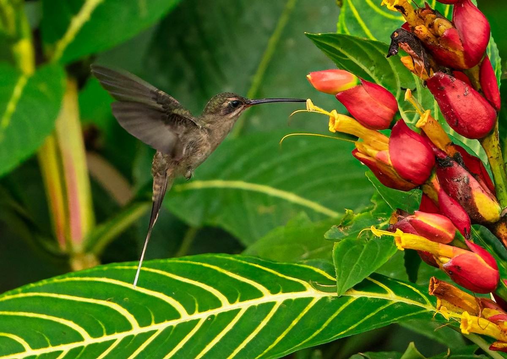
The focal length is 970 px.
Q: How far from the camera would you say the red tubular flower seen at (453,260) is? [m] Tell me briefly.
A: The red tubular flower seen at (453,260) has a depth from the camera of 0.494 m.
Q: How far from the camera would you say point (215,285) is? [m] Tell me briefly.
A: Point (215,285) has a depth from the camera of 0.553 m.
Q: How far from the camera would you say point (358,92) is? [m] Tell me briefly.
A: Point (358,92) has a depth from the camera of 0.508 m.
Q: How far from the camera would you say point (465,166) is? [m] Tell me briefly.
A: Point (465,166) has a depth from the camera of 0.505 m.
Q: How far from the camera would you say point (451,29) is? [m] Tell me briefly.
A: Point (451,29) has a depth from the camera of 0.490 m.
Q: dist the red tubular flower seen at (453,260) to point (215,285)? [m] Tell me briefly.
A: distance from the red tubular flower seen at (453,260) to point (215,285) is roughly 0.139 m
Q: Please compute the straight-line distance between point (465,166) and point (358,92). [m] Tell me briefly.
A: Measured in 3D, the distance from point (465,166) to point (358,92) is 0.068 m.
